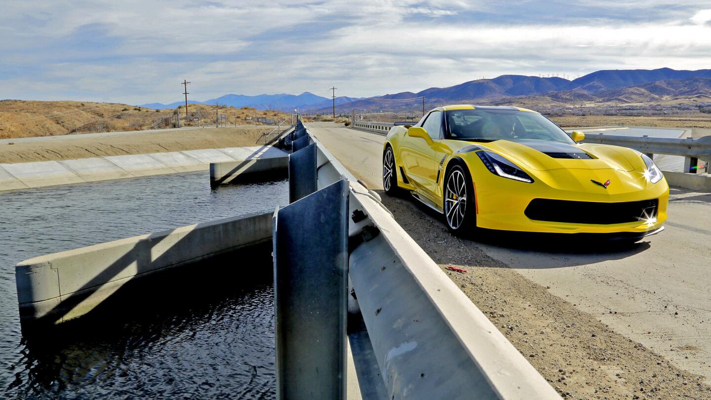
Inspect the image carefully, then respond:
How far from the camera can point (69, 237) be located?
9758 millimetres

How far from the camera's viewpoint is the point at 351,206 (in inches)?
102

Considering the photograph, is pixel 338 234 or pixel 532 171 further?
pixel 532 171

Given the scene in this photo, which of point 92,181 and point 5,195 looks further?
point 92,181

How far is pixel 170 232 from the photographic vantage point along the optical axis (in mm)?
7254

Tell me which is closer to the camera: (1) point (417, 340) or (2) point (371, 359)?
(1) point (417, 340)

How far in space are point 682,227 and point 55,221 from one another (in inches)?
461

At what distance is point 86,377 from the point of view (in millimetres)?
4770

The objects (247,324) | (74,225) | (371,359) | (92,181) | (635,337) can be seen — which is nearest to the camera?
(371,359)

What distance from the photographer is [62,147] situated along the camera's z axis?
75.6ft

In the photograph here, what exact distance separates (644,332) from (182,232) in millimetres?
5922

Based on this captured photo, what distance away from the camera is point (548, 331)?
10.6 ft

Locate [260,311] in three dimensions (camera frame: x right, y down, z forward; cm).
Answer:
(-116, 136, 639)

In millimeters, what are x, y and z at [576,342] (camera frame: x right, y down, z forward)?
(1296, 834, 3057)

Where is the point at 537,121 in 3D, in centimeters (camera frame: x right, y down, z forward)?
(245, -106, 702)

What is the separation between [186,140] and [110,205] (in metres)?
17.3

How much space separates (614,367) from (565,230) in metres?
2.39

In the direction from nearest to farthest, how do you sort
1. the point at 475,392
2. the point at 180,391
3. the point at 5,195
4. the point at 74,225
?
the point at 475,392
the point at 180,391
the point at 74,225
the point at 5,195

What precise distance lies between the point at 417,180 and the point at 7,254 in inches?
273

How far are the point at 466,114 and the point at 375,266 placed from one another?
5.58m

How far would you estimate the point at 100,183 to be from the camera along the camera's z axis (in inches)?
755

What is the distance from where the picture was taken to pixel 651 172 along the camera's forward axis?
18.0 feet

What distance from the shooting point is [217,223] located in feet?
26.0
